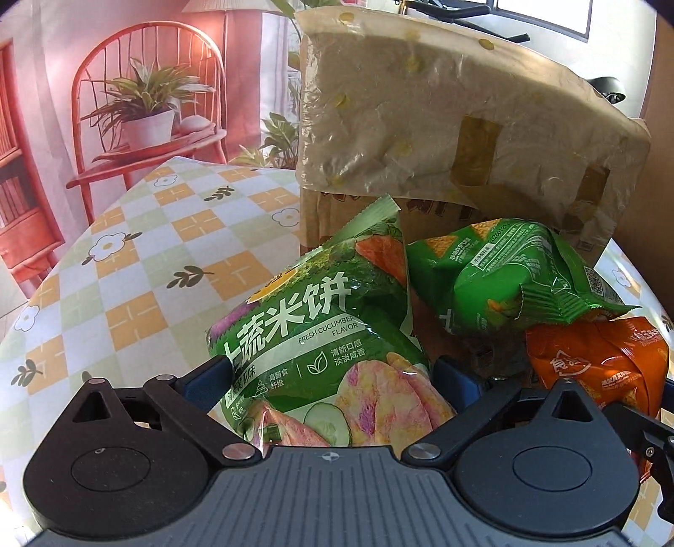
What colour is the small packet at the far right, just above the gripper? It is orange.
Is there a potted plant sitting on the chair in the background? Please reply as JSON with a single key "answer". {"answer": "yes"}
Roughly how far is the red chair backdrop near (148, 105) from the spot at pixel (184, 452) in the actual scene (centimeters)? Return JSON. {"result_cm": 80.8}
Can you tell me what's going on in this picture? A black gripper reaches toward shiny snack packets lying beside a tape-covered box on a patterned checked tablecloth, with a pinkish room scene behind.
